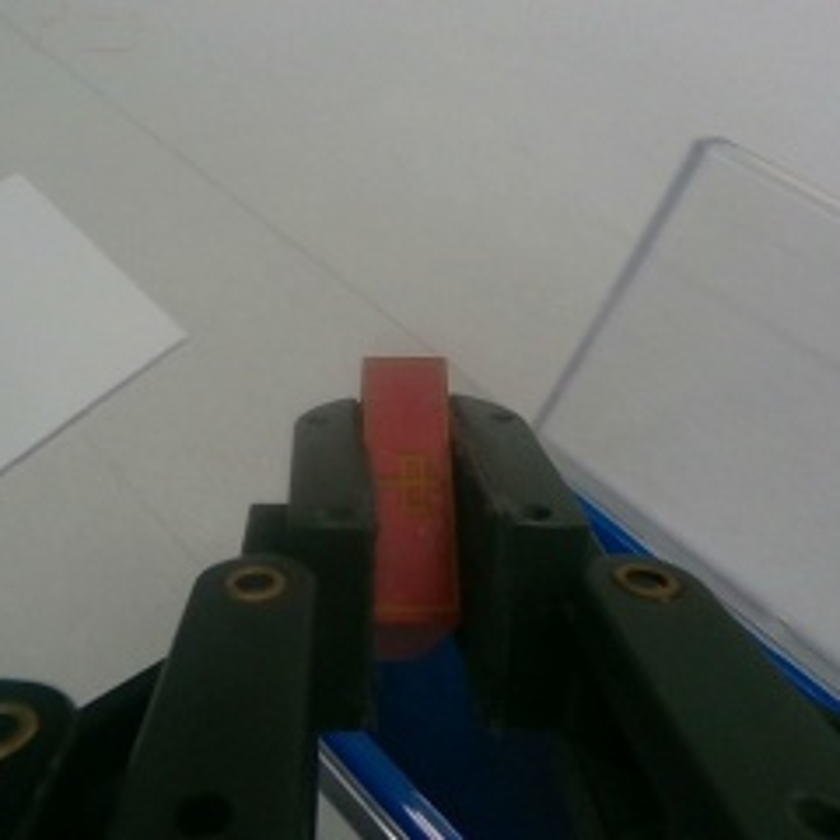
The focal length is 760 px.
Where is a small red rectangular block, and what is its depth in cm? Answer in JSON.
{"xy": [404, 383], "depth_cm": 10.5}
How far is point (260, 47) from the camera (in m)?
0.310
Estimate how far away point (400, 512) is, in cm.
9.2
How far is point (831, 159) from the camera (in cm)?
26.3
